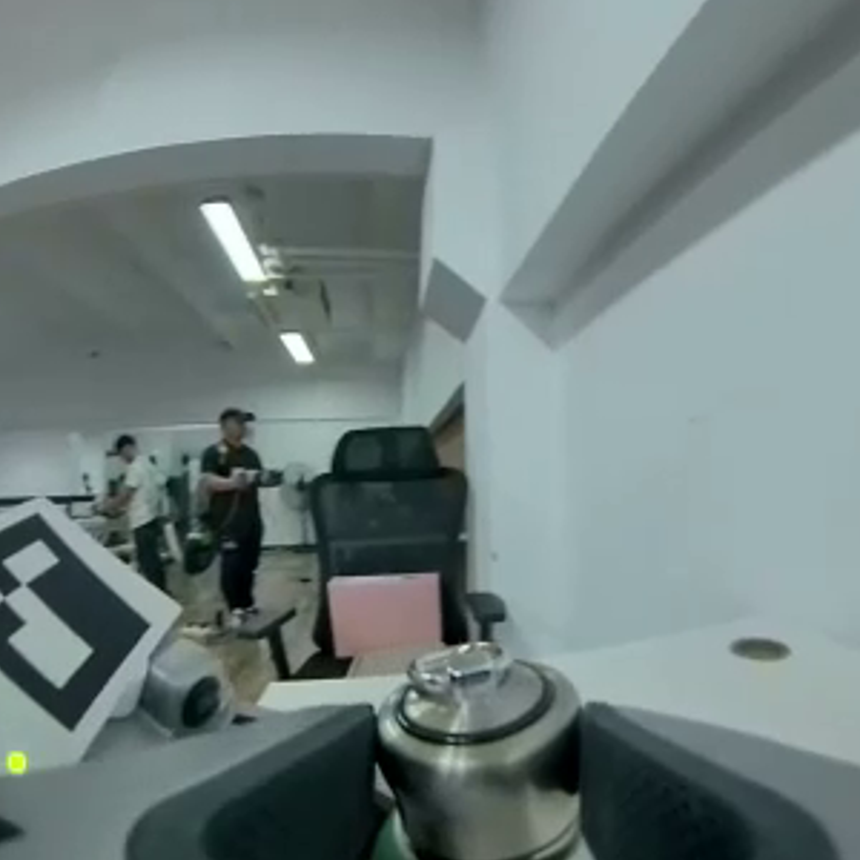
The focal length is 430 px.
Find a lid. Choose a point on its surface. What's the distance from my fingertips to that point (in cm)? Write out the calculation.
Where the fingertips would meet: at (446, 700), depth ≈ 10.7 cm
Lid: at (468, 695), depth ≈ 9.7 cm
Forward = object depth - fingertip depth = 9.7 - 10.7 = -1.0 cm
Right of the fingertips ≈ 0.6 cm
Down from the fingertips ≈ -0.6 cm
Distance = √(forward² + right² + down²) = √((-1.0)² + 0.6² + (-0.6)²) = 1.3 cm
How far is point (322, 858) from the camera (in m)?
0.071
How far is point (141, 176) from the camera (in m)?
1.168
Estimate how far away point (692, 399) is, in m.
0.662
